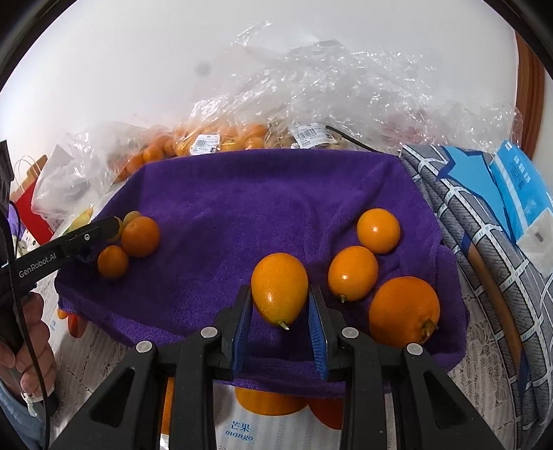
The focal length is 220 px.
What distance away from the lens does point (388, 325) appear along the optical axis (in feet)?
0.295

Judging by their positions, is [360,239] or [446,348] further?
[360,239]

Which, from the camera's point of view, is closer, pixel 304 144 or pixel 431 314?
pixel 431 314

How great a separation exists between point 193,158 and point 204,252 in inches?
5.31

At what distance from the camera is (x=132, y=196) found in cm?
23.5

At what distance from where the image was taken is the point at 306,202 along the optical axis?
7.78 inches

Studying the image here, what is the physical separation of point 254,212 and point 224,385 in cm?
15.0

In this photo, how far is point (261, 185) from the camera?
0.235 meters

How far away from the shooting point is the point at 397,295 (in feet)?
0.308

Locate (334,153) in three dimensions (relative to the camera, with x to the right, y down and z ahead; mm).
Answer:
(60, -76, 214)

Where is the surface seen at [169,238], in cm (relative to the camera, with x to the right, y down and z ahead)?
(-10.3, 1.2, 19.1)

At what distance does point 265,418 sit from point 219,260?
0.395ft

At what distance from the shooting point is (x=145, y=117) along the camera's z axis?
0.383 meters

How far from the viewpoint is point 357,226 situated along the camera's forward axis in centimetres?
15.8

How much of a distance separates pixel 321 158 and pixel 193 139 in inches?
8.72

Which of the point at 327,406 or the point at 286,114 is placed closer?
the point at 327,406

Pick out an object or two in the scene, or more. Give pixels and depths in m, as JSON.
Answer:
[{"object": "oval orange kumquat", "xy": [279, 292], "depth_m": 0.100}, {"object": "bigger orange", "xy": [404, 310], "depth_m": 0.088}]

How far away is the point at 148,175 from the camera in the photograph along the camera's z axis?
254 millimetres
